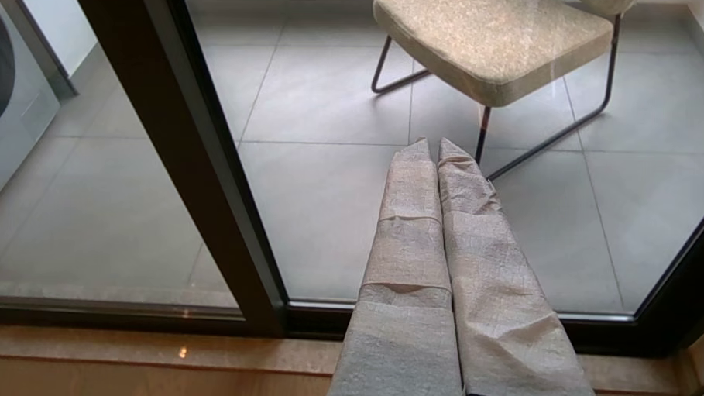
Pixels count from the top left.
Compute the norm of the vector from the door at pixel x=194, y=149 to the surface at x=399, y=23. Answer in metres. A rough figure will do.
=> 0.8 meters.
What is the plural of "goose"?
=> Geese
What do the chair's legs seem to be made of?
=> Dark metal
Report the point-to-point distance between the surface at x=681, y=35 and the surface at x=309, y=356. Answer in metres. A rough figure will do.
=> 1.7 meters.
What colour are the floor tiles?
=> The floor tiles are grey.
Depth to the door at pixel x=194, y=149, please. Answer in metres. A rough figure will do.
=> 0.8 meters.
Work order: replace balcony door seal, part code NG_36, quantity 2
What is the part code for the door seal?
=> NG_36
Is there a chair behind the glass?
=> Yes, there is.
how far the surface at x=64, y=332 from the surface at x=24, y=361
Answer in metres. A rough figure will do.
=> 0.1 meters.
